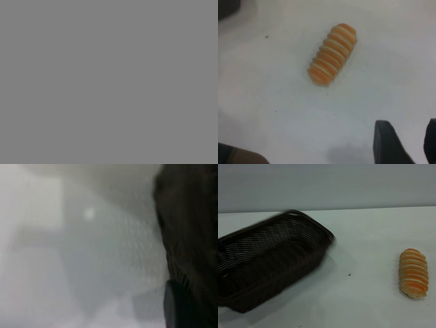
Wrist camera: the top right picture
To grasp the bread seen at (332,54), the gripper must open about 6.2 cm.
The distance from the camera to the bread seen at (332,54) is 41.6 cm.
At its longest, the bread seen at (332,54) measures roughly 14.4 cm.
